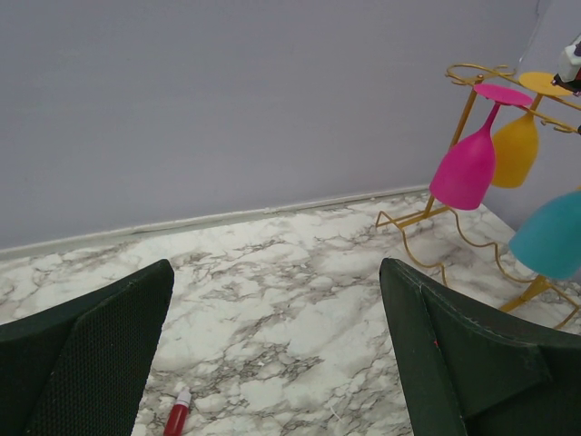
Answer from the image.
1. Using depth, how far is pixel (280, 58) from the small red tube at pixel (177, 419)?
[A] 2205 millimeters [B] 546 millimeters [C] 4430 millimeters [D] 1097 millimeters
B
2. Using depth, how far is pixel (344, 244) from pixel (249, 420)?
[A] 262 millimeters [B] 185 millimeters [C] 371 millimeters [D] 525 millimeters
C
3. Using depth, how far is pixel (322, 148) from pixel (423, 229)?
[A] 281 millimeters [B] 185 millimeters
A
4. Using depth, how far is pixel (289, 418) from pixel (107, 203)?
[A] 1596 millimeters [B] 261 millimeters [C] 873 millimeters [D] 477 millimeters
D
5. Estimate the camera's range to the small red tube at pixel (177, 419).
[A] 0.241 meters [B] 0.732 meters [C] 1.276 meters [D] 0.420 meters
D
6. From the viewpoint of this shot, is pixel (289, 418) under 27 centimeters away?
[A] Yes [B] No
B
